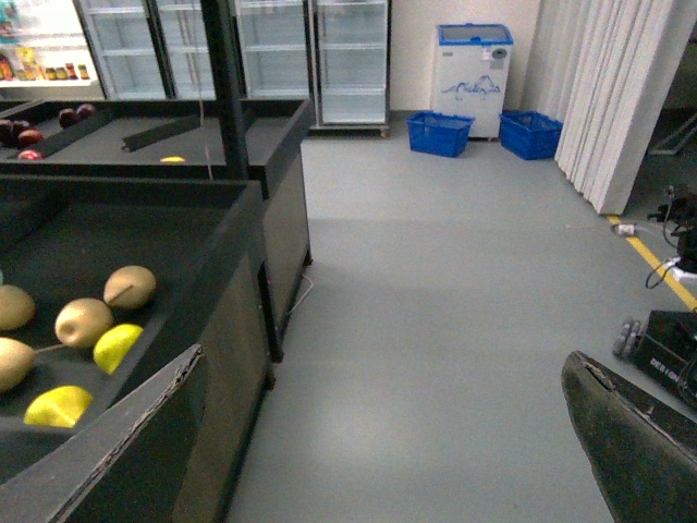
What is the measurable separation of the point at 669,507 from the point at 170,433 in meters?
0.088

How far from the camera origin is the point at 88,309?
73.2 centimetres

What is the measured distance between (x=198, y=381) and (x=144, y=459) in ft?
0.069

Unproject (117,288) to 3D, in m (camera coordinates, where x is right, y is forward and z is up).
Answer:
(-0.423, 0.787, -0.039)

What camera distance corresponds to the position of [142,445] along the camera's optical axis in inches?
2.89

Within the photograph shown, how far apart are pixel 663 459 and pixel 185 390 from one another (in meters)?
0.087

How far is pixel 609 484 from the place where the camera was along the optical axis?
0.277 ft

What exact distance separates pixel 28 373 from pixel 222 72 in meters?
0.704

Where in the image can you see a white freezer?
[471,65]

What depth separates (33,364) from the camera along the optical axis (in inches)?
26.99

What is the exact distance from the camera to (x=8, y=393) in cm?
64.1

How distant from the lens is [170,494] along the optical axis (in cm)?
8.4

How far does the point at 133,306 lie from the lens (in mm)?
796

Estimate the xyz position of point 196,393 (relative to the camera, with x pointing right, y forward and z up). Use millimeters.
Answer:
(-33, 93, -27)

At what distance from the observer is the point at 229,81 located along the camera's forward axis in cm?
97.8
